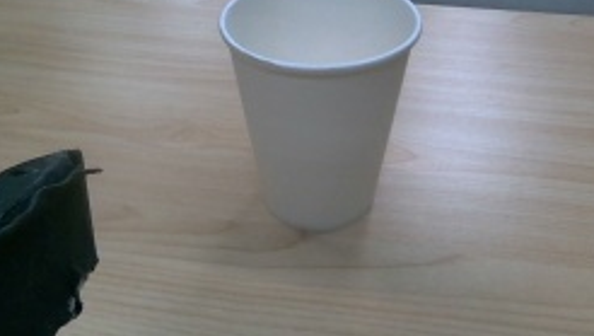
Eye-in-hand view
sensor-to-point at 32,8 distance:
415 mm
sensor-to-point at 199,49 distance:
358 mm
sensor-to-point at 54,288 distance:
77 mm
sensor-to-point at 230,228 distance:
237 mm
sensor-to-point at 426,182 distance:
256 mm
